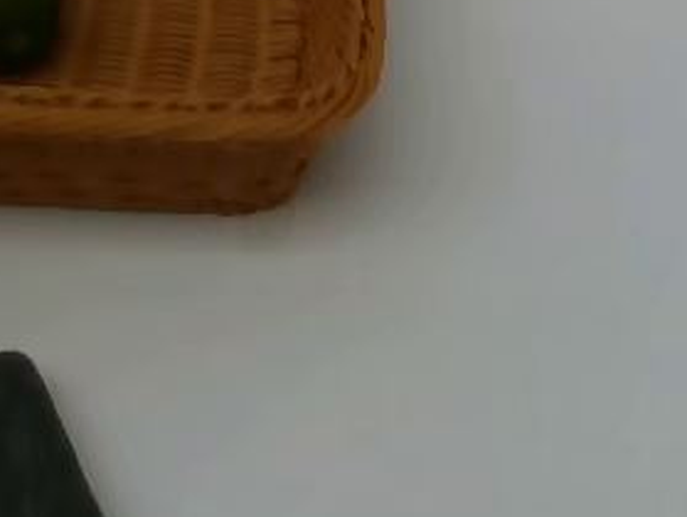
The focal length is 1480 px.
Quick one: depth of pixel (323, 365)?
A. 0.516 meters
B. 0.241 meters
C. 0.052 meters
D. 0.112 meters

A.

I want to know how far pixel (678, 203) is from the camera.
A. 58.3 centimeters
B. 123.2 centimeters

A.

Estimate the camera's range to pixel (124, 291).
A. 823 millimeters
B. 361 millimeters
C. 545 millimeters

C.

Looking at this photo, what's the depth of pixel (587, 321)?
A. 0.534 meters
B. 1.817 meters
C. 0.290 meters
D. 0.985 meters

A.

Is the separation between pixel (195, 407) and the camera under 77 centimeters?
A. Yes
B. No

A.

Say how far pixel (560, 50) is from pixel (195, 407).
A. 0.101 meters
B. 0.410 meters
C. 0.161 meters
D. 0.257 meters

D.

